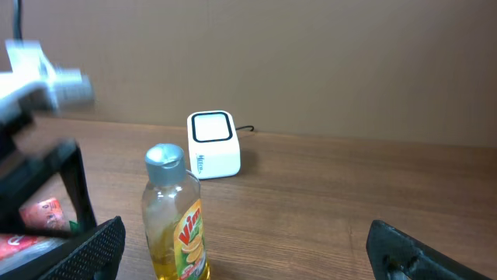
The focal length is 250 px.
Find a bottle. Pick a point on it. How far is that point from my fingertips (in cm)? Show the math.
Where the fingertips would meet: pixel (245, 232), depth ≈ 9.5 cm
Bottle: pixel (172, 204), depth ≈ 20.7 cm
Forward = object depth - fingertip depth = 20.7 - 9.5 = 11.2 cm
Right of the fingertips ≈ -6.1 cm
Down from the fingertips ≈ 1.9 cm
Straight-line distance = √(forward² + right² + down²) = √(11.2² + (-6.1)² + 1.9²) = 12.9 cm
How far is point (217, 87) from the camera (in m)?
0.61
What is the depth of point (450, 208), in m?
0.38
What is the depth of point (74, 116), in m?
0.74
